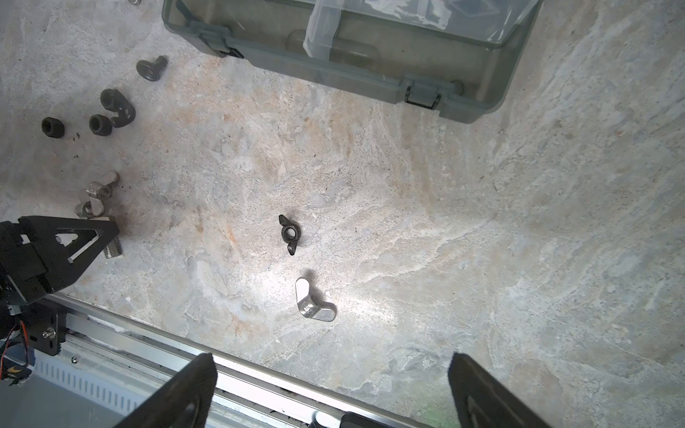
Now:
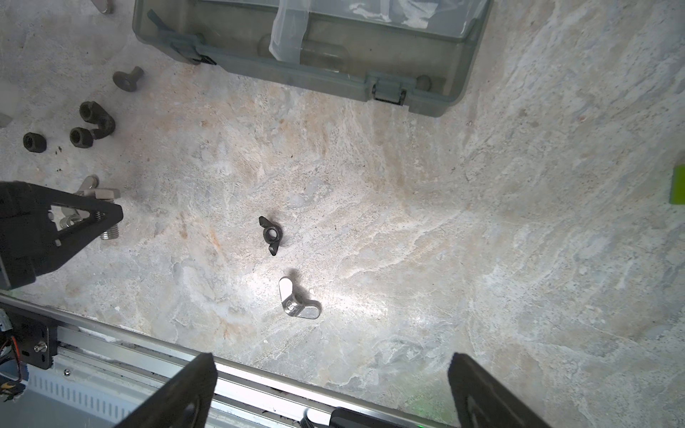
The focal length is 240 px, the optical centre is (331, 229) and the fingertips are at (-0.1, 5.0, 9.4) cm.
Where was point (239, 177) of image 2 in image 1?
[260, 173]
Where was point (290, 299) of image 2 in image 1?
[306, 300]
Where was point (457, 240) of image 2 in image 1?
[482, 250]
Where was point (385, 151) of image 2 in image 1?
[412, 155]
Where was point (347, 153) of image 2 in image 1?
[372, 156]
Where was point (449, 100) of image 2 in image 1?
[486, 107]
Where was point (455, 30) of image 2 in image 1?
[492, 35]
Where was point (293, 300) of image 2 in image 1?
[309, 301]
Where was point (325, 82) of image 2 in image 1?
[355, 82]
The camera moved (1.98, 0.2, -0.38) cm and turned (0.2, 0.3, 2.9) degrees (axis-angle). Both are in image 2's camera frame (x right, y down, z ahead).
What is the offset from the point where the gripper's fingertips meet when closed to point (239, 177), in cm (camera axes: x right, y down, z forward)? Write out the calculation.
Match in image 1: (260, 173)
Lens distortion: small
Corrected for the turn = (260, 173) rotated by (-0.2, -0.3, -2.9) degrees = (256, 177)
Disparity in x = 256 - 239 = 17 px
Pixels from centre = 256 - 331 = -75 px
Depth = (focal length · move right - pixels from centre · move ahead) / disparity = (240 · 1.98 - (-75) · (-0.38)) / 17 = (475.2 - 28.5) / 17 = 446.7 / 17 = 26.3 cm
Right of the camera ≈ -10.0 cm
Down from the camera ≈ -5.4 cm
Offset = (right, down, depth) - fingertips = (-10.0, -5.4, 26.3) - (-0.1, 5.0, 9.4) = (-9.9, -10.4, 16.9) cm
Between the fingers? no
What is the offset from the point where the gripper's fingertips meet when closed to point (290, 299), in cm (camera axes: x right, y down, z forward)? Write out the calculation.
Match in image 1: (306, 300)
Lens distortion: small
Corrected for the turn = (306, 300) rotated by (-0.2, -0.3, -2.9) degrees = (308, 302)
Disparity in x = 308 - 290 = 18 px
Pixels from centre = 308 - 331 = -23 px
Depth = (focal length · move right - pixels from centre · move ahead) / disparity = (240 · 1.98 - (-23) · (-0.38)) / 18 = (475.2 - 8.74) / 18 = 466.46 / 18 = 25.9 cm
Right of the camera ≈ -4.3 cm
Down from the camera ≈ 7.0 cm
Offset = (right, down, depth) - fingertips = (-4.3, 7.0, 25.9) - (-0.1, 5.0, 9.4) = (-4.2, 2.0, 16.5) cm
Between the fingers? no
